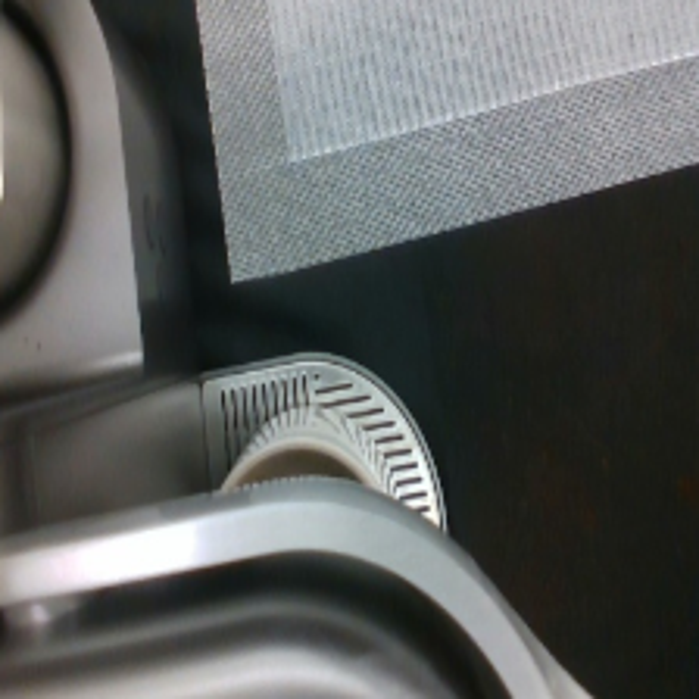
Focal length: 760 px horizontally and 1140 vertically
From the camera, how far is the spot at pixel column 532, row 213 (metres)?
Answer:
0.449 m
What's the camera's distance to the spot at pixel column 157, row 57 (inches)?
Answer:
17.4 in
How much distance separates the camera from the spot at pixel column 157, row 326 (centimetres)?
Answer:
34.2 cm
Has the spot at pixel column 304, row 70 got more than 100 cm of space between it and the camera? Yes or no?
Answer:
No
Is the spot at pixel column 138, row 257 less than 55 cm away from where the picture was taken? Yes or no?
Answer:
Yes
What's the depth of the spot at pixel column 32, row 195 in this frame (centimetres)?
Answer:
29.3 cm
